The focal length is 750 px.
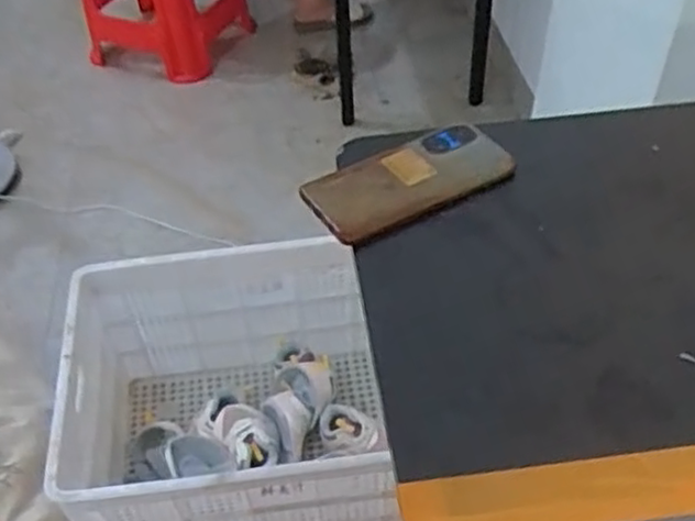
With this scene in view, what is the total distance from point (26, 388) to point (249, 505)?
0.433 metres

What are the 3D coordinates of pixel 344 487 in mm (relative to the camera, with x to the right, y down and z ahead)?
(-4, 311, 999)

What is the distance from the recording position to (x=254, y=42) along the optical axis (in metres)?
2.236

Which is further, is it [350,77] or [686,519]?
[350,77]

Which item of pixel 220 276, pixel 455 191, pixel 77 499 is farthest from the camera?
pixel 220 276

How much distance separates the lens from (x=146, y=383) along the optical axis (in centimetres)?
139.0

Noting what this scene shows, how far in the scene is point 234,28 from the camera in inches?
86.67

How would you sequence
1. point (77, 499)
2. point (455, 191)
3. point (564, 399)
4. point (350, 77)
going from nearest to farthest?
point (564, 399), point (455, 191), point (77, 499), point (350, 77)

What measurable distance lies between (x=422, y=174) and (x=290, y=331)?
791mm

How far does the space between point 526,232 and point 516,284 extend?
0.057m

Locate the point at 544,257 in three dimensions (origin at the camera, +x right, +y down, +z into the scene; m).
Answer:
(0.148, -0.001, 0.562)

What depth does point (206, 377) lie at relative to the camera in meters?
1.397

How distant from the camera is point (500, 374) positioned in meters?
0.471

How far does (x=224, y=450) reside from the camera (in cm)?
120.2

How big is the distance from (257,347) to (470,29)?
1.146 meters

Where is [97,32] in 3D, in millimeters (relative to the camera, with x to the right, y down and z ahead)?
(-702, -635, 2151)

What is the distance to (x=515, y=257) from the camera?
0.564 meters

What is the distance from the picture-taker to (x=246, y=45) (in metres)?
2.290

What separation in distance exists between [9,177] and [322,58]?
35.32 inches

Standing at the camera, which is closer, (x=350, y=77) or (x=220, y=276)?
(x=220, y=276)

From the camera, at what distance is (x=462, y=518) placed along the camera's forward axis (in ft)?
1.328

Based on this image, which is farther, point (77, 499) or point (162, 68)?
point (162, 68)

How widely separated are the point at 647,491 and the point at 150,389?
111.9cm
